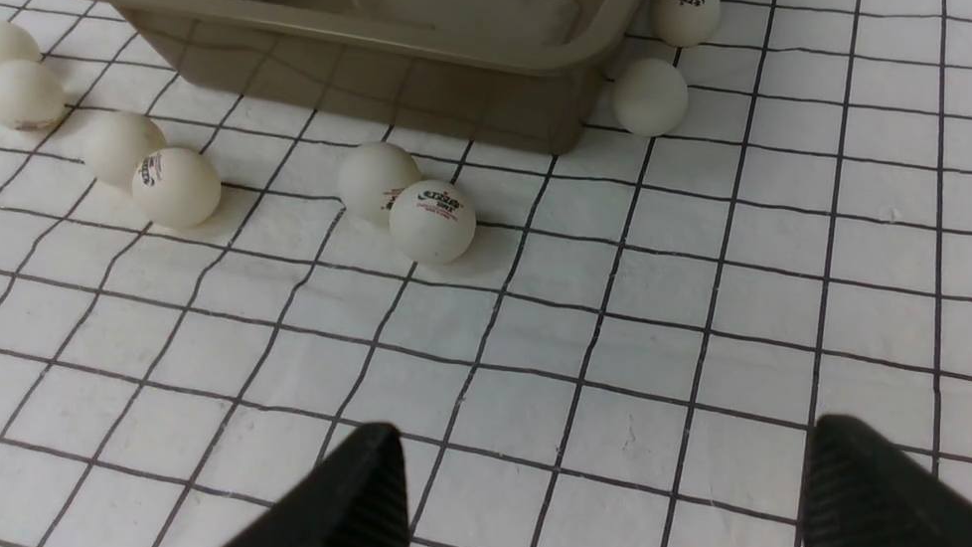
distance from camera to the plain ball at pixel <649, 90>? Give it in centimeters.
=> 45.8 cm
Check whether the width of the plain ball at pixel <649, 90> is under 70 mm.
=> Yep
